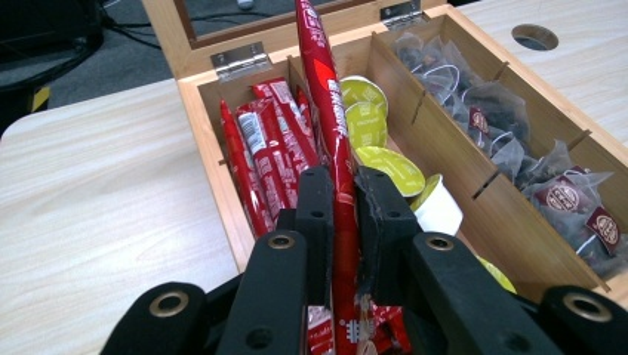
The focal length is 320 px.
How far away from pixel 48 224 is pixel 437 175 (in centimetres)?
28.7

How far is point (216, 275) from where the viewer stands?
221 mm

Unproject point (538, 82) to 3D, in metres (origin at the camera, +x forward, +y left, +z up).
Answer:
(0.216, -0.154, 0.065)

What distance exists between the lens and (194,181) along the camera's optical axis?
0.859 feet

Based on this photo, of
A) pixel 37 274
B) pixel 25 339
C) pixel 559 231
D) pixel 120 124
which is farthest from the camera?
pixel 120 124

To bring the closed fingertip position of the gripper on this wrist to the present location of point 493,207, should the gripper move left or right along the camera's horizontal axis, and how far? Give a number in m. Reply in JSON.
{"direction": "right", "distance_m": 0.097}

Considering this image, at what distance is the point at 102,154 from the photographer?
0.276 meters

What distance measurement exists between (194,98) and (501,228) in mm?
206

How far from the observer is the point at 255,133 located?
0.624ft

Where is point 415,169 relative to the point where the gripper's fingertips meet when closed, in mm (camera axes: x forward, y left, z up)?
(110, -61, 12)

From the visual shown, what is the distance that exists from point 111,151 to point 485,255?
0.306m

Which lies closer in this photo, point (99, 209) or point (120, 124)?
point (99, 209)

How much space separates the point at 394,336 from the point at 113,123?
0.962 ft

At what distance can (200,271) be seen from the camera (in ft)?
0.729

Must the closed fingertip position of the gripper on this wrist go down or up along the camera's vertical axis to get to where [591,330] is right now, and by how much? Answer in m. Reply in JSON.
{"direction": "down", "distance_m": 0.017}

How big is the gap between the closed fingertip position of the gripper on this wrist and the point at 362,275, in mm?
37

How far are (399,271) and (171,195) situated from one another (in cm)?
22.4

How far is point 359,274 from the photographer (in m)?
0.080

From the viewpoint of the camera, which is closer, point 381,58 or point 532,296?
point 532,296

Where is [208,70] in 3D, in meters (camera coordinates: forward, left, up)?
(0.223, 0.073, 0.075)

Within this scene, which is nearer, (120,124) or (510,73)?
(510,73)

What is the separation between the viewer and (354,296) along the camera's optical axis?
77 mm

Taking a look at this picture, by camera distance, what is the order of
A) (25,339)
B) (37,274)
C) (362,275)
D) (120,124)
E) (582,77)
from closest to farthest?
(362,275) → (25,339) → (37,274) → (120,124) → (582,77)

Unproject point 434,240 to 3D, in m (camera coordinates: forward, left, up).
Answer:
(0.068, -0.026, -0.014)

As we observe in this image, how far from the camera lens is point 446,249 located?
0.065 meters

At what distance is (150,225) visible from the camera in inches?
9.48

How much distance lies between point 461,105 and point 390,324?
149 millimetres
